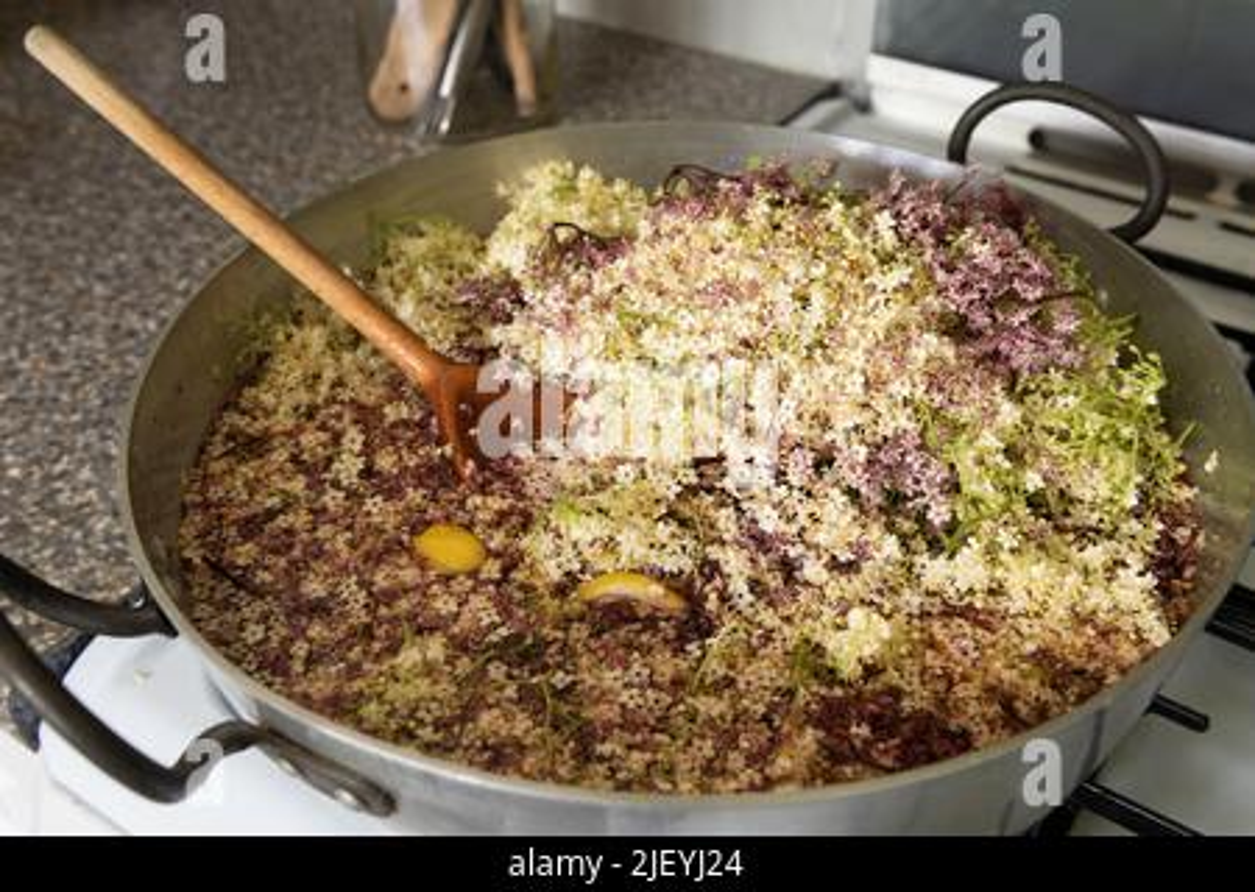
Input: farther from camera: the pan handle at (1100,112) or the lemon slice at (631,592)?
Output: pan handle
Input: Measure how far the pan handle at (1100,112) and the wooden spoon at (277,243) are from each other. I need it in mm. Digits only.
Output: 420
